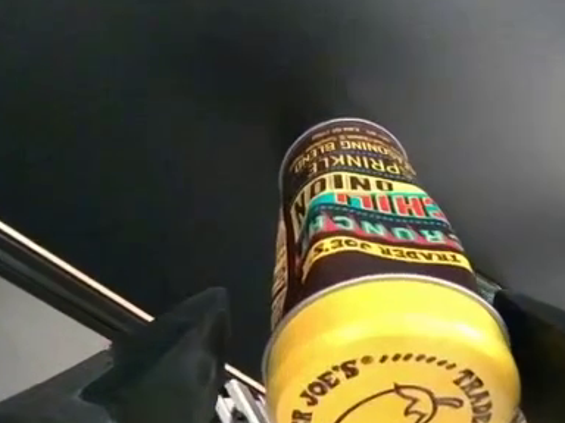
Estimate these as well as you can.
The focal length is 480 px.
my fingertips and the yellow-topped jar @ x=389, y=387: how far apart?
around 1.2in
